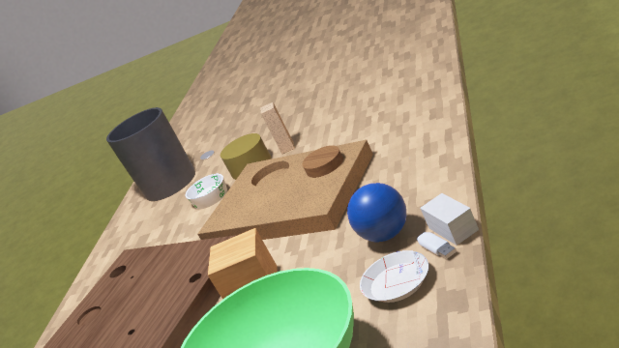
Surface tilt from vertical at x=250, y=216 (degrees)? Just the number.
90
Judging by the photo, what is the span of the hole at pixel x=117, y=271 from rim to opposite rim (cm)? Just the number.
2.1
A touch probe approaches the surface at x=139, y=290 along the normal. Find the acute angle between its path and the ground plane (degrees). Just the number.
90
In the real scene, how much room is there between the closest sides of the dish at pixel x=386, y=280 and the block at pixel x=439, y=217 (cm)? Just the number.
3.2
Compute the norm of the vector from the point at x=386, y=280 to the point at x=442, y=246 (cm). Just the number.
5.8
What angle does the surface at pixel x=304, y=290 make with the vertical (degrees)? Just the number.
27
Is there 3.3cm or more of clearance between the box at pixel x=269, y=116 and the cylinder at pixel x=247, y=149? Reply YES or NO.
NO
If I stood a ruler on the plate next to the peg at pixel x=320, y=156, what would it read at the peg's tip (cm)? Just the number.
1.3
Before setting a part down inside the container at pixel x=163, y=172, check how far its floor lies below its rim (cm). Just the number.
10.0
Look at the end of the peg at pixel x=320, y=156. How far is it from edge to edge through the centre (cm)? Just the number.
4.6
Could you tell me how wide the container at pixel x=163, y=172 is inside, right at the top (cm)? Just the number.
7.8
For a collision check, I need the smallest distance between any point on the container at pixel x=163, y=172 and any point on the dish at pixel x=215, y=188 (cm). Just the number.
5.3
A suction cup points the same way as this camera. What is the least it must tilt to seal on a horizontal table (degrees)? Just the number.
64
